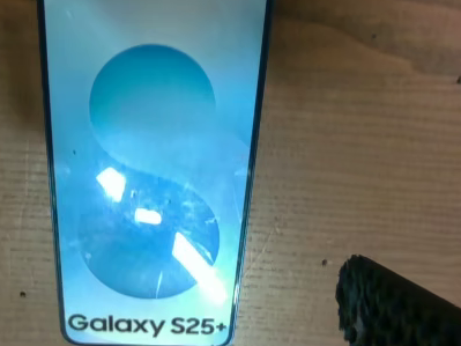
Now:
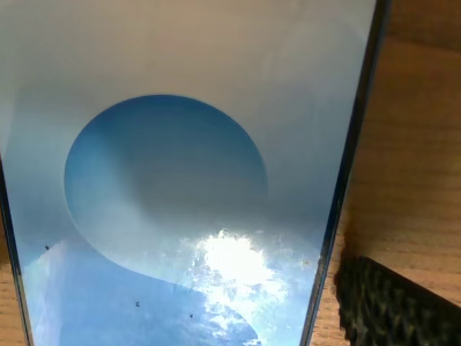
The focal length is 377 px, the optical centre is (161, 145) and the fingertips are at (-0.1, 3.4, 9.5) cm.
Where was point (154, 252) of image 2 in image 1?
[145, 154]
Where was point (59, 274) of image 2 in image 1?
[81, 172]
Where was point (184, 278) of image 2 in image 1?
[164, 172]
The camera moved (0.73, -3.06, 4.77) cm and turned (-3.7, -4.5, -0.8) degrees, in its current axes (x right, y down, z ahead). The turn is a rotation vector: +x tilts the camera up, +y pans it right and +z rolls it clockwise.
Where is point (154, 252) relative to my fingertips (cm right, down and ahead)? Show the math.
Same point in image 1: (145, 154)
Lens distortion: small
With the camera's turn undone = (145, 154) rotated by (3.7, 4.5, 0.8) degrees = (175, 130)
Disparity in y = 130 - 252 = -122 px
Pixels from centre = 130 - 145 = -15 px
Depth = (focal length * move down - pixels from centre * move ahead) / disparity = (377 * (-3.06) - (-15) * 4.77) / (-122) = (-1153.62 - (-71.55)) / (-122) = -1082.07 / (-122) = 8.9 cm
Right of the camera = (x - centre x) * depth / focal length = (154 - 161) * 8.9 / 377 = -0.2 cm
Down from the camera = (y - centre y) * depth / focal length = (252 - 145) * 8.9 / 377 = 2.5 cm
Offset = (right, down, depth) - fingertips = (-0.2, 2.5, 8.9) - (-0.1, 3.4, 9.5) = (-0.1, -0.9, -0.6) cm
Between the fingers? maybe
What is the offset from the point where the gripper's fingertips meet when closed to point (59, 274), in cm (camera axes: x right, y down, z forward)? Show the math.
Same point in image 1: (81, 172)
Lens distortion: small
With the camera's turn undone = (81, 172) rotated by (3.7, 4.5, 0.8) degrees = (111, 147)
Disparity in y = 147 - 274 = -127 px
Pixels from centre = 147 - 145 = 2 px
Depth = (focal length * move down - pixels from centre * move ahead) / disparity = (377 * (-3.06) - 2 * 4.77) / (-127) = (-1153.62 - 9.54) / (-127) = -1163.16 / (-127) = 9.2 cm
Right of the camera = (x - centre x) * depth / focal length = (59 - 161) * 9.2 / 377 = -2.5 cm
Down from the camera = (y - centre y) * depth / focal length = (274 - 145) * 9.2 / 377 = 3.1 cm
Offset = (right, down, depth) - fingertips = (-2.5, 3.1, 9.2) - (-0.1, 3.4, 9.5) = (-2.4, -0.3, -0.3) cm
Between the fingers? maybe
